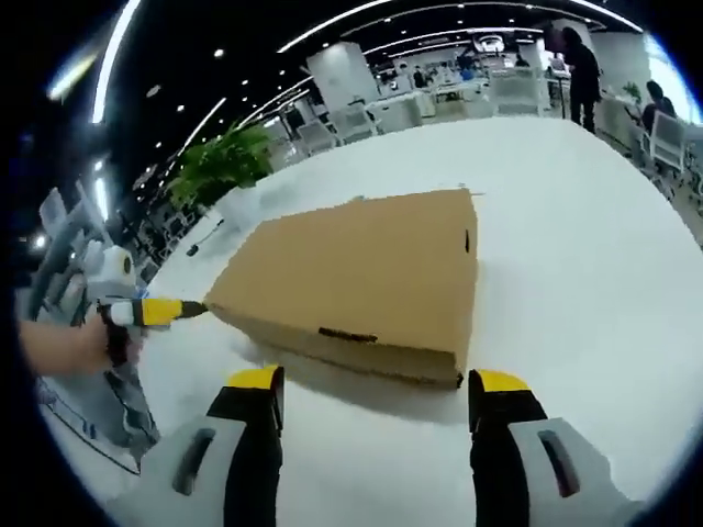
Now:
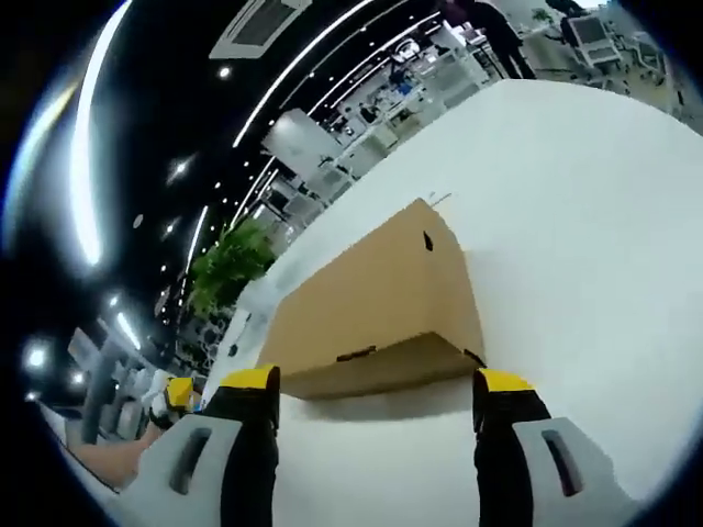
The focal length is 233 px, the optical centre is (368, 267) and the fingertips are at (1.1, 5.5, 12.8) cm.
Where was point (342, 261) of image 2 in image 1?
[347, 213]
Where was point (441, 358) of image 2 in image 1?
[430, 369]
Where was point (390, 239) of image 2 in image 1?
[419, 217]
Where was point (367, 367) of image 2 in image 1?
[347, 349]
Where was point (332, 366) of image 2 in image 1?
[311, 334]
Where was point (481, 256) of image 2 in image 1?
[492, 269]
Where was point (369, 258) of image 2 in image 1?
[388, 225]
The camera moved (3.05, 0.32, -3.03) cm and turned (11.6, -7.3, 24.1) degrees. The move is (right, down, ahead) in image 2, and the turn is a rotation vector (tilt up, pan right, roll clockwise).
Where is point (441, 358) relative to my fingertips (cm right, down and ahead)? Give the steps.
In image 1: (430, 369)
Lens distortion: small
Without the rotation = (430, 369) rotated by (-11.6, 7.3, -24.1) degrees = (525, 389)
Parallax in x = 525 - 441 = 84 px
Pixels from centre = 525 - 368 = 157 px
Depth = (focal length * move right - pixels from centre * move ahead) / parallax = (233 * 3.05 - 157 * (-3.03)) / 84 = (710.65 - (-475.71)) / 84 = 1186.36 / 84 = 14.1 cm
Right of the camera ≈ 4.9 cm
Down from the camera ≈ 6.1 cm
From the fingertips = (right, down, depth) - fingertips = (4.9, 6.1, 14.1) - (1.1, 5.5, 12.8) = (3.8, 0.6, 1.3) cm
Between the fingers? maybe
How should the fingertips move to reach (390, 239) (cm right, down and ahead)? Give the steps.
In image 1: (419, 217)
Lens distortion: small
Without the rotation = (419, 217) rotated by (-11.6, 7.3, -24.1) degrees = (433, 240)
Parallax in x = 433 - 390 = 43 px
Pixels from centre = 433 - 368 = 65 px
Depth = (focal length * move right - pixels from centre * move ahead) / parallax = (233 * 3.05 - 65 * (-3.03)) / 43 = (710.65 - (-196.95)) / 43 = 907.6 / 43 = 21.1 cm
Right of the camera = (x - centre x) * depth / focal length = (390 - 368) * 21.1 / 233 = 2.0 cm
Down from the camera = (y - centre y) * depth / focal length = (239 - 267) * 21.1 / 233 = -2.5 cm
From the fingertips = (right, down, depth) - fingertips = (2.0, -2.5, 21.1) - (1.1, 5.5, 12.8) = (0.9, -8.0, 8.3) cm
Between the fingers? no
